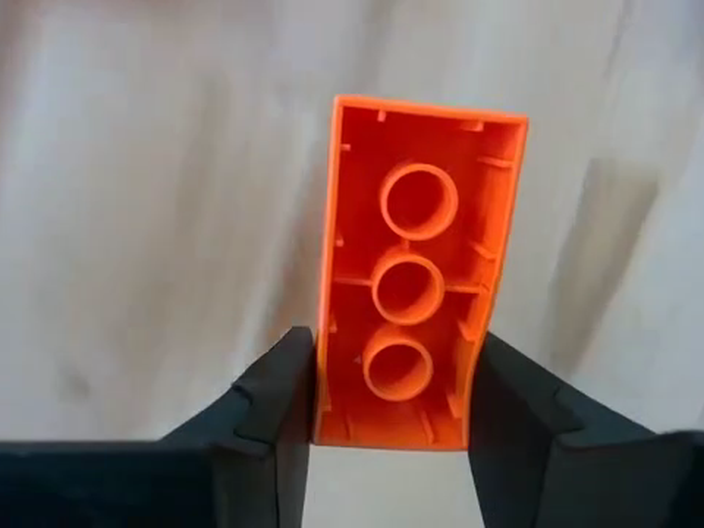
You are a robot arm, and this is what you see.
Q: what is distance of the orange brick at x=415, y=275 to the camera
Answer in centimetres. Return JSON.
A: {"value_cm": 9.0}
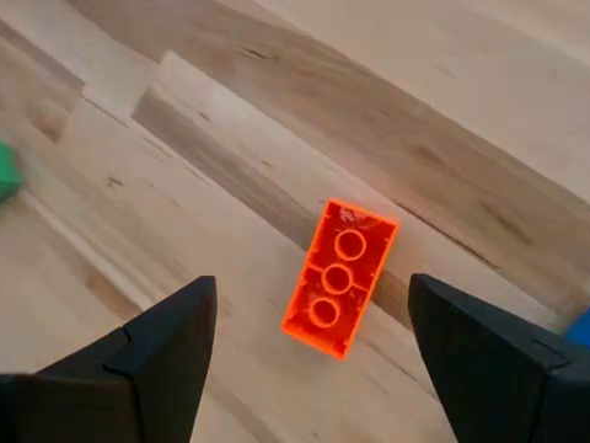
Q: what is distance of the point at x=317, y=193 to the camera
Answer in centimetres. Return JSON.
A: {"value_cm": 19.9}
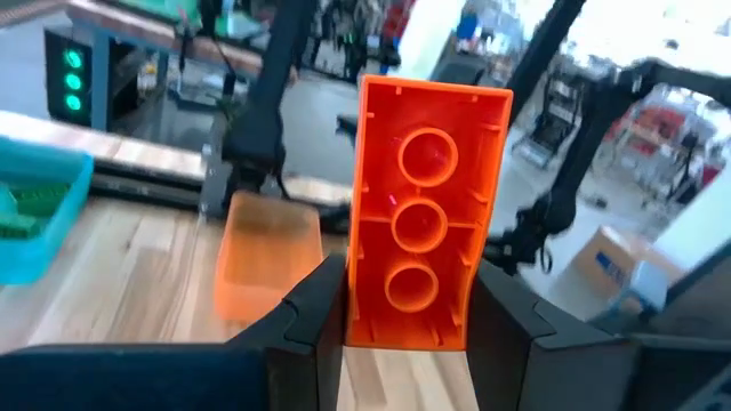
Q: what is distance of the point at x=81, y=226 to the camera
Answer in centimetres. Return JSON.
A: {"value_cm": 46.7}
